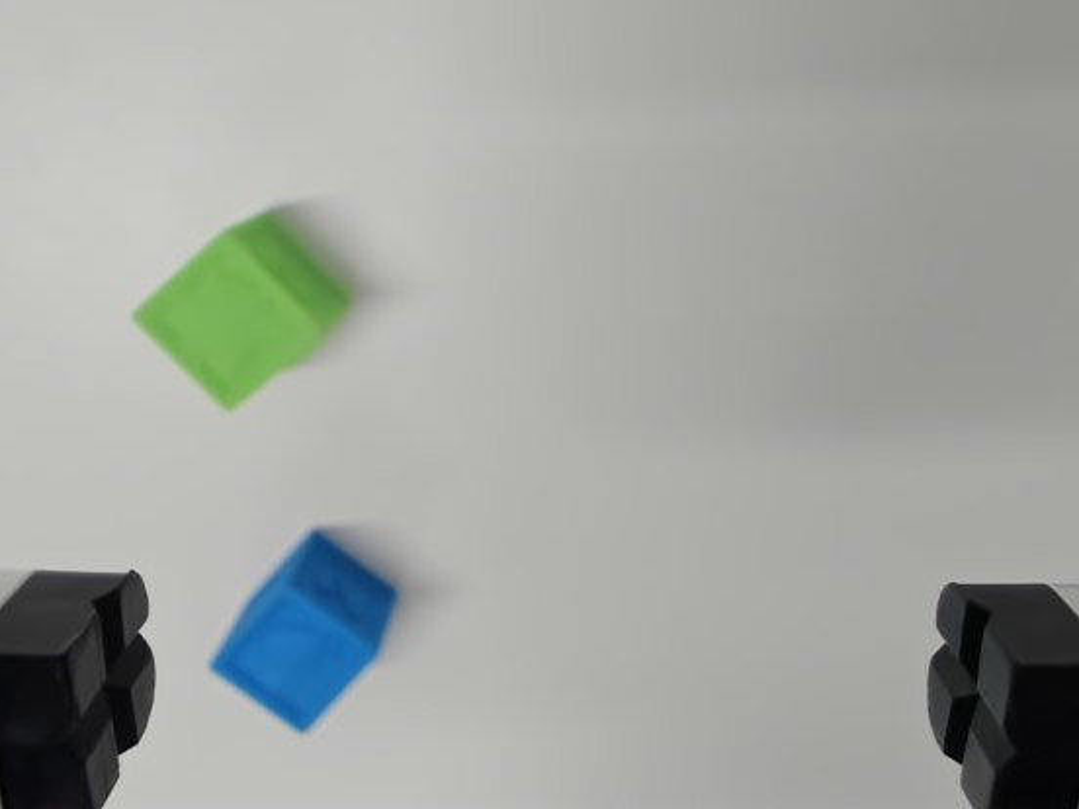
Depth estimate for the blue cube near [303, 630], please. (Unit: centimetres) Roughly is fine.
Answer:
43 cm
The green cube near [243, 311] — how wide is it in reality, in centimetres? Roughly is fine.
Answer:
8 cm
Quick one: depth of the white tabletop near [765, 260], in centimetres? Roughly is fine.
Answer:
44 cm
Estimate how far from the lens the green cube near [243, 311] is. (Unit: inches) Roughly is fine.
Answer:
16 in
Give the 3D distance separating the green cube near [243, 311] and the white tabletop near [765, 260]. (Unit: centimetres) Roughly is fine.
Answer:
22 cm
